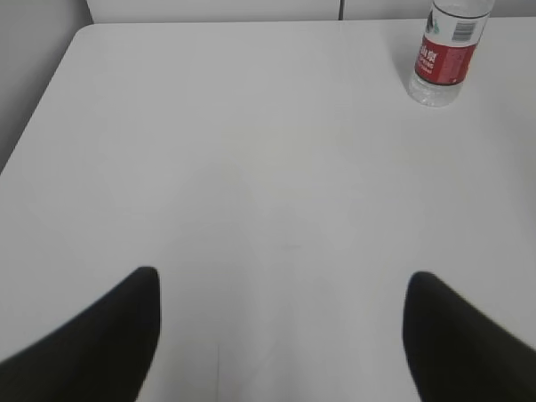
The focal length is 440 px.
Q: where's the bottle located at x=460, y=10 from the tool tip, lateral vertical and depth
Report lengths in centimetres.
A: Right 18.4 centimeters / up 6.7 centimeters / forward 38.7 centimeters.
